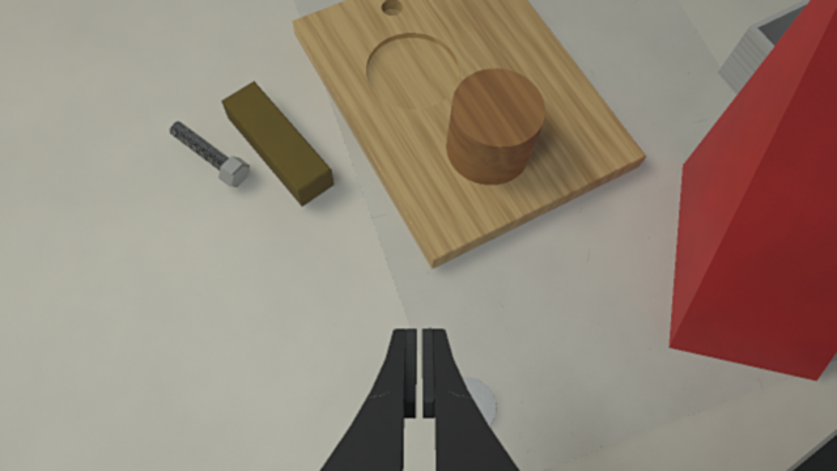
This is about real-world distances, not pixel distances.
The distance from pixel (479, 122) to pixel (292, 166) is 0.088 meters.
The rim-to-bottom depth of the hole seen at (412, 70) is 0.004 meters.
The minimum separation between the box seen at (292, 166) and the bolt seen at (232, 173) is 0.007 meters.
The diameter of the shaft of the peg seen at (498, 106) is 0.041 meters.
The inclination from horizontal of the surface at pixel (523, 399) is 0 deg.
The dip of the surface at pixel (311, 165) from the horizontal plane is 0 deg.
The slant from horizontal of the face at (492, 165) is 90 deg.
